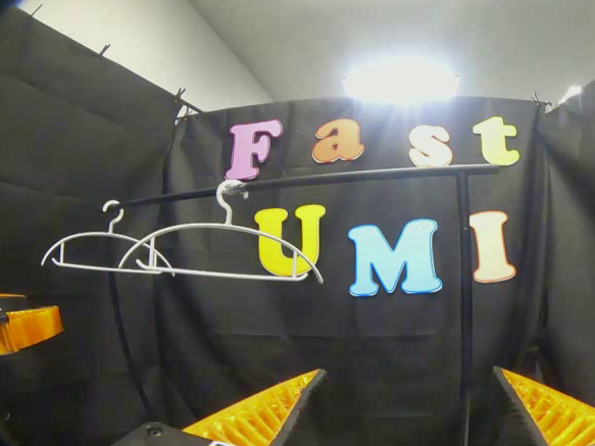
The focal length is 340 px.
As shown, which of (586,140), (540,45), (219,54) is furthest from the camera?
(219,54)

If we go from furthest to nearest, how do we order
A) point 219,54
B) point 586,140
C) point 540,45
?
point 219,54, point 540,45, point 586,140

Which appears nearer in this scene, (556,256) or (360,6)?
(556,256)

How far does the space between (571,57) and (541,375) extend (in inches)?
120.96

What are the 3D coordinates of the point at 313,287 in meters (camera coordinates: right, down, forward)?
(0.054, 0.268, 1.198)

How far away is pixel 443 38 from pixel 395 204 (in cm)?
221.9

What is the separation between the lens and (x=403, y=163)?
124.6 cm

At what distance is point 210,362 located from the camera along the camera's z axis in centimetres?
123.5

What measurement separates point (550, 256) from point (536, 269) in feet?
0.255

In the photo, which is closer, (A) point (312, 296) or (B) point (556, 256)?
(B) point (556, 256)

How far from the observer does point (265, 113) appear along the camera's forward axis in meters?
1.579

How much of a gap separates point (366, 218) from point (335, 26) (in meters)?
2.260

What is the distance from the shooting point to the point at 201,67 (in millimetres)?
2634

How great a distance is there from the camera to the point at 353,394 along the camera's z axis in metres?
1.035

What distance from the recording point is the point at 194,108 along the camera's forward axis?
1.789m

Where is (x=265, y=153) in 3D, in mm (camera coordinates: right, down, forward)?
(-160, -357, 1489)

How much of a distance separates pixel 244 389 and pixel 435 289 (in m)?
0.890

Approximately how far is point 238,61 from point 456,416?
11.954ft

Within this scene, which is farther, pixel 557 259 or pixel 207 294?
pixel 207 294

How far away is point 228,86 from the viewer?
301.5 centimetres

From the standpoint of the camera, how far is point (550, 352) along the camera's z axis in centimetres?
75.7

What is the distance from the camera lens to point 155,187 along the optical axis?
158.6 cm

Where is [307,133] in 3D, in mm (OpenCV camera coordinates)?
(27, -463, 1460)
